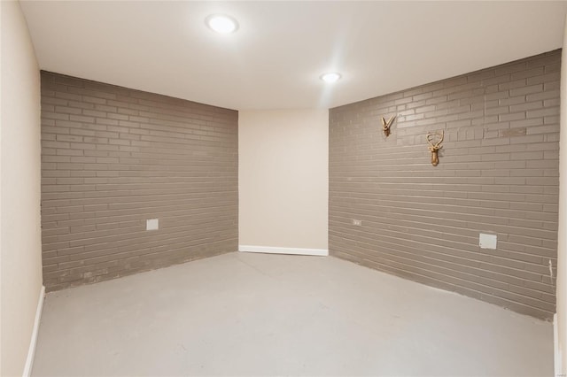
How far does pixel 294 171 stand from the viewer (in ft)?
14.4

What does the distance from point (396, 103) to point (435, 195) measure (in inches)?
48.3

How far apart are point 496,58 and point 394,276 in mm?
2521

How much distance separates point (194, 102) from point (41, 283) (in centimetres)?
276

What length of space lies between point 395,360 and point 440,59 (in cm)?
250

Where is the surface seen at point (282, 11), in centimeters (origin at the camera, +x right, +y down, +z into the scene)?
(-1, -115, 178)

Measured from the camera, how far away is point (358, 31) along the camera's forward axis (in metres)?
2.02

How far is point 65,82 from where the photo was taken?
293cm

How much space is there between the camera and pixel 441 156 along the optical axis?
301 centimetres

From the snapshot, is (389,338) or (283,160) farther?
(283,160)

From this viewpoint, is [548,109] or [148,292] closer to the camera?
[548,109]

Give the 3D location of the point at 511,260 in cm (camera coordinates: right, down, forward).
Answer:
(211, 67, 254)

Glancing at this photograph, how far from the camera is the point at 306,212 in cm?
438

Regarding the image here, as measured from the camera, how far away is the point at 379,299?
2.79 meters

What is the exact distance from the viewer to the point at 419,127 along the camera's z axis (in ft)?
10.5

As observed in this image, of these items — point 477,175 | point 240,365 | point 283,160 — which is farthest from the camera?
point 283,160

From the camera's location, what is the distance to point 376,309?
258 centimetres

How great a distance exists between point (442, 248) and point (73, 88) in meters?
4.39

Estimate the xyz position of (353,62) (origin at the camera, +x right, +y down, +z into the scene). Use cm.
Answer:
(65, -118, 257)

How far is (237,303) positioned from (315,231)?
1984 mm

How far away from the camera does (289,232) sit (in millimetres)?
4422

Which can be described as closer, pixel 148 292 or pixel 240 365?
pixel 240 365

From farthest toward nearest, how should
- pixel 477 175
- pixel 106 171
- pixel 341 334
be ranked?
pixel 106 171 > pixel 477 175 > pixel 341 334
